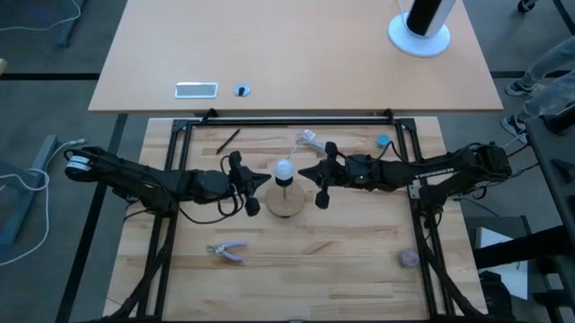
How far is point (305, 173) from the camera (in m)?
0.830
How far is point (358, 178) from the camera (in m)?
0.716
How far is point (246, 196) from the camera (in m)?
0.794
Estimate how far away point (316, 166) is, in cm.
81.6
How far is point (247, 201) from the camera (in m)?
0.771
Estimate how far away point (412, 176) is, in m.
0.720
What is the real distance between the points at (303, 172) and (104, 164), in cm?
50.4
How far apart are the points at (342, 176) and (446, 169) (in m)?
0.250
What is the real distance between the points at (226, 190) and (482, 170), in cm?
62.6
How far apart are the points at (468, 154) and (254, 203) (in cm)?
53.6
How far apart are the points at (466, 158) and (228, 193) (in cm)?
59.1
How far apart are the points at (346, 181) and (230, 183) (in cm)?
31.2
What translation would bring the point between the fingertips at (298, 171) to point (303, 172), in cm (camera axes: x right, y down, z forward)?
1.3, 0.2, -1.4
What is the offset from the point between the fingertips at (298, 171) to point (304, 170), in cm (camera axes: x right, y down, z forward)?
1.5, -0.3, -1.4
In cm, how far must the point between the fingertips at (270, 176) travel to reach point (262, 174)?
2.9
